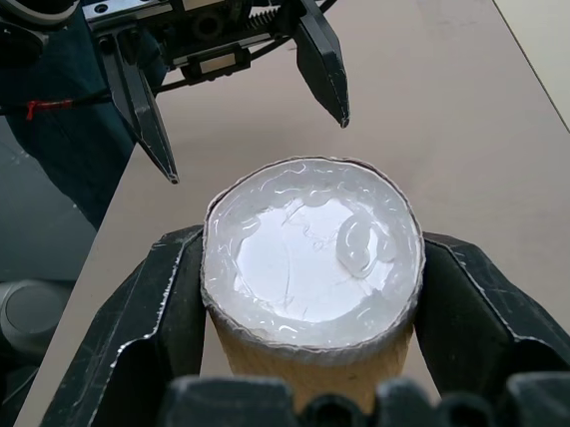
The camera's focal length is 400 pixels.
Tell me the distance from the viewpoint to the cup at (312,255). 8.8 centimetres
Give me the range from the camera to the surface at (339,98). 16.1 centimetres
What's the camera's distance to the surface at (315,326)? 7.7 centimetres
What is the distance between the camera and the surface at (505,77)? 38.3 centimetres
